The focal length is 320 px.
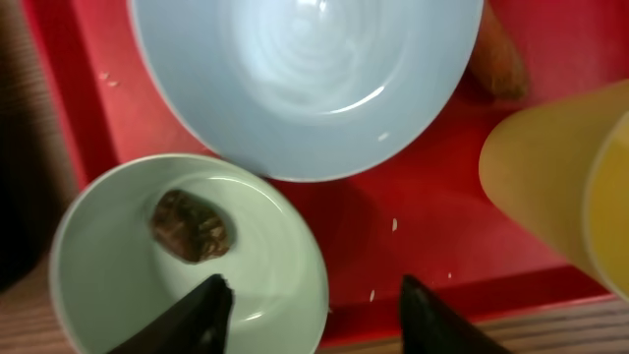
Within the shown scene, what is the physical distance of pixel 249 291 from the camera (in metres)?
0.180

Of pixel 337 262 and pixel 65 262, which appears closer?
pixel 65 262

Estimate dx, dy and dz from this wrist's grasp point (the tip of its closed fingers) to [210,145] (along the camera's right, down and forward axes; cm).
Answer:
(-4.1, -4.7, 3.2)

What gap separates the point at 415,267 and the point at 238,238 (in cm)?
9.9

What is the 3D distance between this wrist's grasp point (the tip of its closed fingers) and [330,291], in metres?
0.092

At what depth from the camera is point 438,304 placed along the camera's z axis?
7.3 cm

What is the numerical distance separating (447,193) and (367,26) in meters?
0.095

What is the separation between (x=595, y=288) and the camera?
6.50 inches

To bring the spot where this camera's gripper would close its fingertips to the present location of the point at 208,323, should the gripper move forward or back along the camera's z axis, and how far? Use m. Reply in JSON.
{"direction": "back", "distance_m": 0.017}

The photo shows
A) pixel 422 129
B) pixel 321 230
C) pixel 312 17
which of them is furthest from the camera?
pixel 321 230

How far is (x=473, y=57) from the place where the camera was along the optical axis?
0.482ft

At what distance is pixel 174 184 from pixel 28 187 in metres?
0.097

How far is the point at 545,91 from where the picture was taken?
0.160 m

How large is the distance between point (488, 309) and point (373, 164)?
0.110 meters

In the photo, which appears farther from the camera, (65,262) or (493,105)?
(493,105)

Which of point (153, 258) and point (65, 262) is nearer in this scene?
point (65, 262)

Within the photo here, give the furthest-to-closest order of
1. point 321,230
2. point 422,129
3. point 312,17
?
1. point 321,230
2. point 312,17
3. point 422,129

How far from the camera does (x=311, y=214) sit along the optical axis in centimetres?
17.5

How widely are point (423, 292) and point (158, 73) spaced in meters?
0.121

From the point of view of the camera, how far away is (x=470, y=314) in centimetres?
16.7

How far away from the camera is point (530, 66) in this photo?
0.159m

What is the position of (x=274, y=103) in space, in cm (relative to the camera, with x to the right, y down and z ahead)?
(-2.1, -3.7, 16.2)

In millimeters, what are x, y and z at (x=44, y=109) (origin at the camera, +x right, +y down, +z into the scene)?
(-149, -38, 174)

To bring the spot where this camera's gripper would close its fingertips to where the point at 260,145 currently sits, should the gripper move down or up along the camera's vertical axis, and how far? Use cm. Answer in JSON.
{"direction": "up", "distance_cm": 4.8}

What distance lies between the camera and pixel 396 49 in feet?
0.491

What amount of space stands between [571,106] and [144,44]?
15.4cm

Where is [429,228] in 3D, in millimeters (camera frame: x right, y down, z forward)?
(63, 28, 174)
